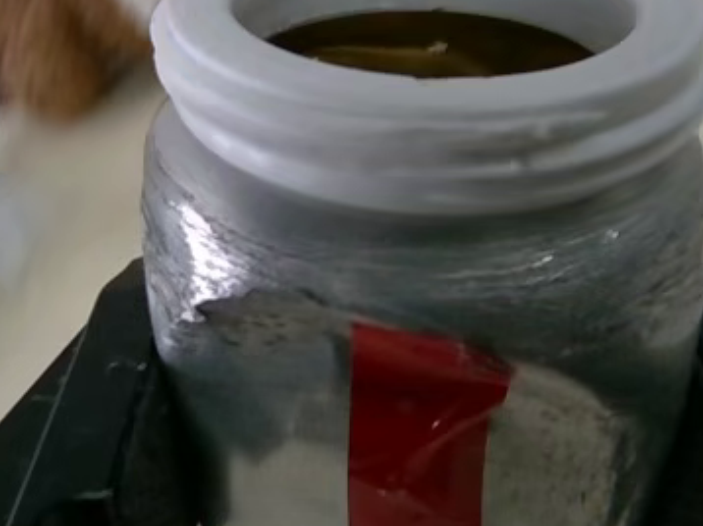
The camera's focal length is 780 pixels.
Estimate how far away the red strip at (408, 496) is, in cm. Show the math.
Real size ≈ 1.1 cm
Edges: (347, 496), (481, 498)
Apparent size = √((481 - 347)² + (498 - 496)²) = 134 px
Distance = focal length × real size / apparent size = 780 × 1.1 / 134 = 6.4 cm
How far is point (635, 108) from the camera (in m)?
0.054
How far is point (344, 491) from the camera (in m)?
0.063
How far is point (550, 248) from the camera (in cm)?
5.5
